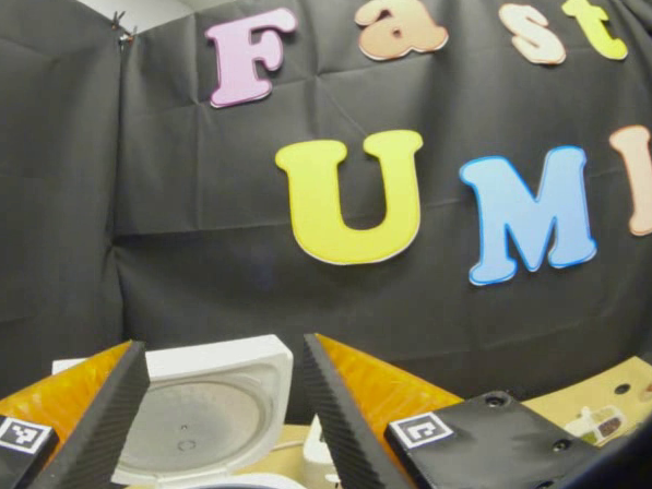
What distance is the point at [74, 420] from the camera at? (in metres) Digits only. 0.072
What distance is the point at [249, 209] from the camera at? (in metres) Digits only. 0.851
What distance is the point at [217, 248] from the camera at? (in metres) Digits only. 0.862
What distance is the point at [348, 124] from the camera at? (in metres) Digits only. 0.811
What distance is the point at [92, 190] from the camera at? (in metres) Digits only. 0.850
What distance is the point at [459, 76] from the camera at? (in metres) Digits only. 0.747
